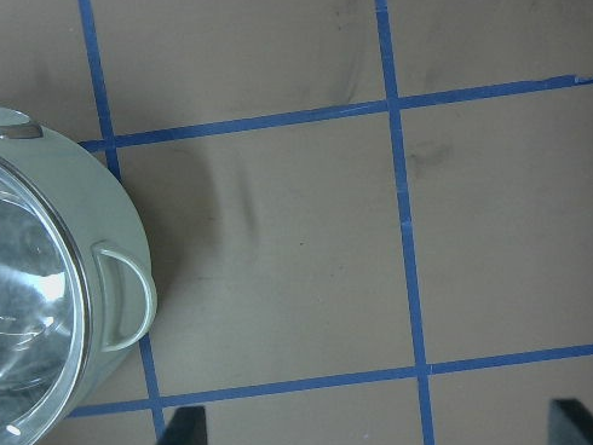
If you covered the right half of this photo with your hand, would most of the lid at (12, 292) still be visible? yes
Sweeping sideways from the photo's centre, which direction gets you to the edge without ever passing the pot at (47, 285), right or left? right
If an object at the centre and the lid were listed from right to left, would the lid be listed before or after the centre object? after
